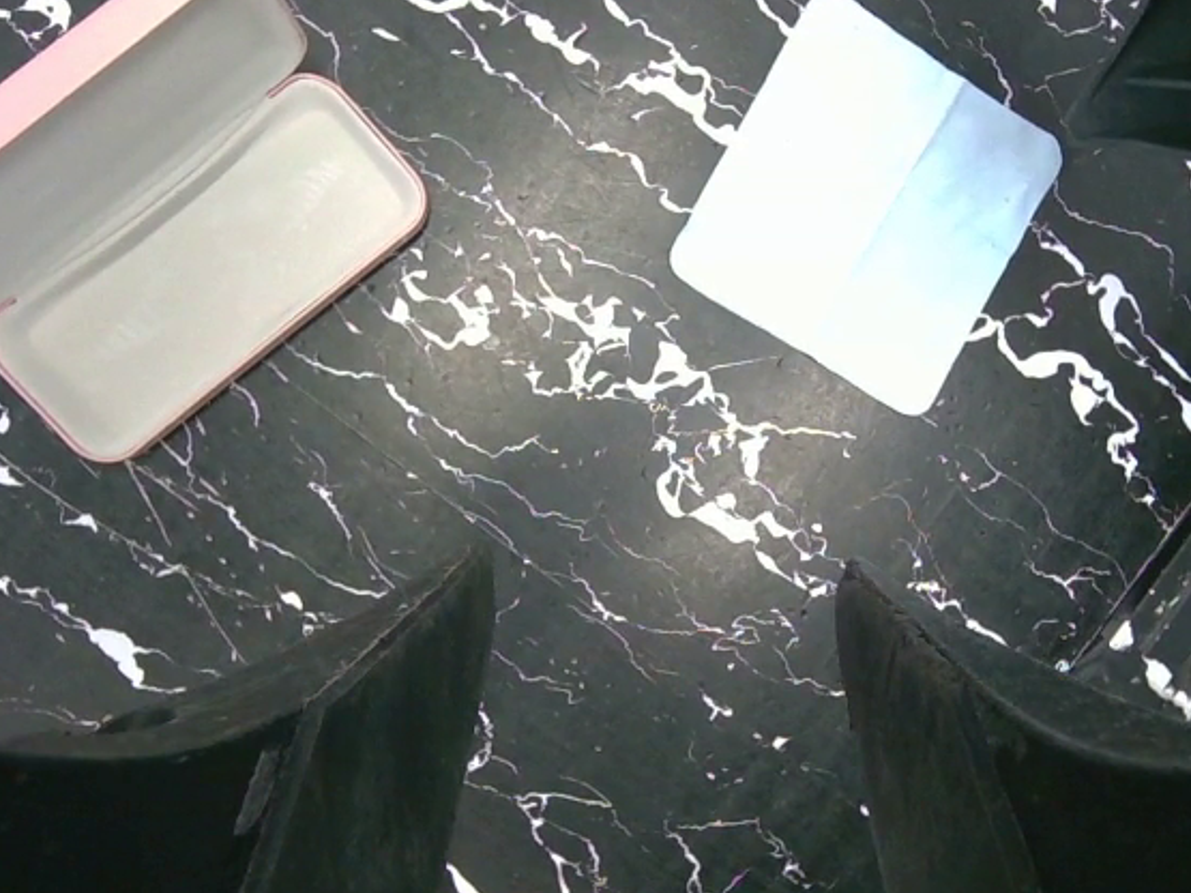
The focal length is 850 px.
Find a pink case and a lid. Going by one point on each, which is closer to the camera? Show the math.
Pink case: pixel (196, 194), depth ≈ 32.3 cm
Lid: pixel (129, 97), depth ≈ 25.7 cm
Depths: 25.7 < 32.3
Answer: lid
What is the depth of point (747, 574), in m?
0.37
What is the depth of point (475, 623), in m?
0.14
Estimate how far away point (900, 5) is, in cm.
36.2
